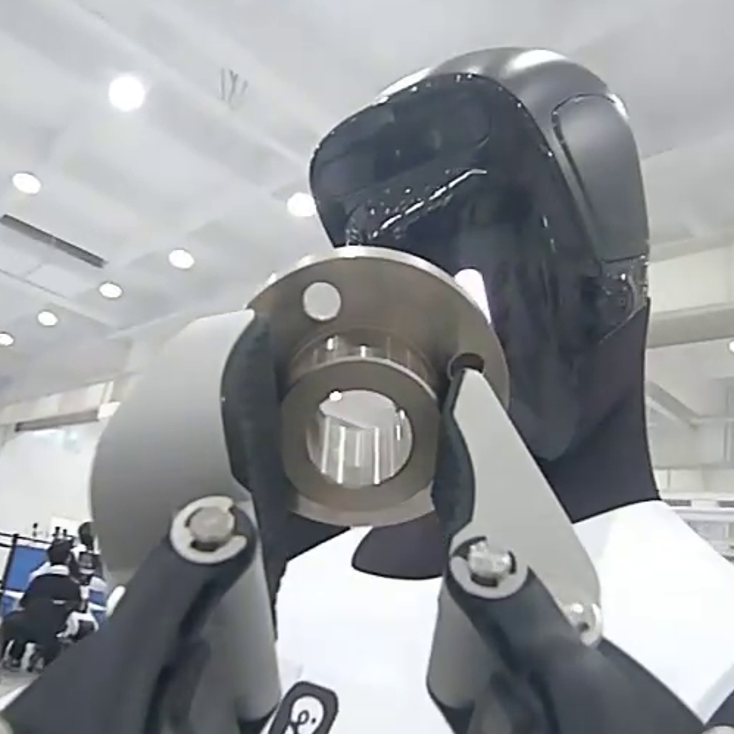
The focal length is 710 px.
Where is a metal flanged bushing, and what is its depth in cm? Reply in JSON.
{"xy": [368, 334], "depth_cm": 13.2}
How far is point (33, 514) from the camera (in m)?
6.672
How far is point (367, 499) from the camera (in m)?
0.136
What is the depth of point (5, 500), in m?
6.638
